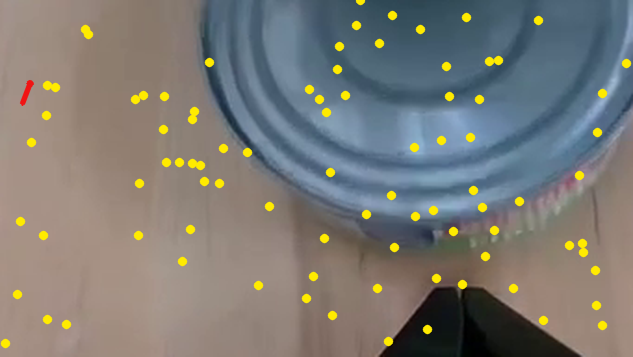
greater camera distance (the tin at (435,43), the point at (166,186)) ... point at (166,186)
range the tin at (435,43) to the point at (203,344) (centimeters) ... 8
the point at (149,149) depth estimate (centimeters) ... 15
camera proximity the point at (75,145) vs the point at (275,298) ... point at (275,298)
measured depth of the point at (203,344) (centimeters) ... 13
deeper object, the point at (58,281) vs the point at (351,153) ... point at (58,281)
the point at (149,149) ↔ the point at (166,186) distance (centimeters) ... 1
